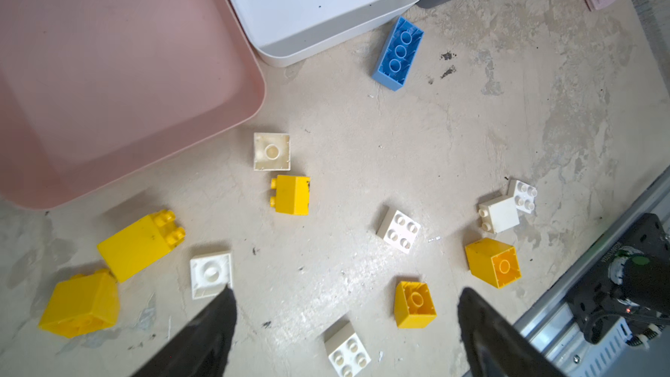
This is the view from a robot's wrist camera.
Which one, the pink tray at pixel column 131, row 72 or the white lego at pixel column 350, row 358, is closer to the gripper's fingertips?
white lego
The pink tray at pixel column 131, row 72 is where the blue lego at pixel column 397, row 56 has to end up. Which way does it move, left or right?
left
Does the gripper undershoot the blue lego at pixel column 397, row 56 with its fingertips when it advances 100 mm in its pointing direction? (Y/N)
Y.
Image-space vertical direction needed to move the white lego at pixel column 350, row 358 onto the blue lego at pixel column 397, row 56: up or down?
up
